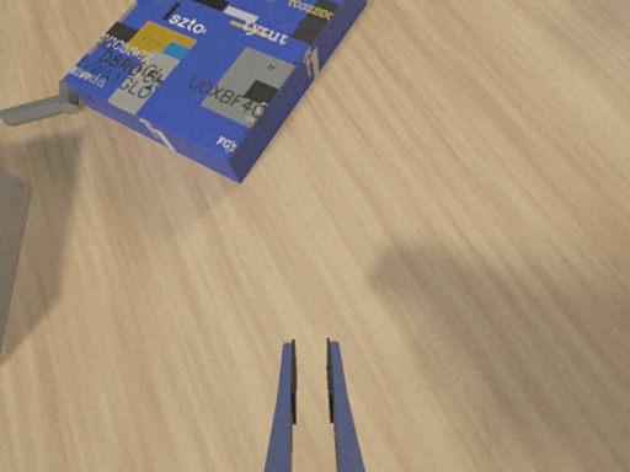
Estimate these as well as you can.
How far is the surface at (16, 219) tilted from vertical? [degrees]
~0°.

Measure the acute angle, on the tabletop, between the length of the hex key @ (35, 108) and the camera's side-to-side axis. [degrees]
~14°.

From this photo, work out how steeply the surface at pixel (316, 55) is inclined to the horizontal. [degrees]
~90°.

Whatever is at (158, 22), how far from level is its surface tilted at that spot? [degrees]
~0°.

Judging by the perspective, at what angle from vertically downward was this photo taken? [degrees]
~21°.

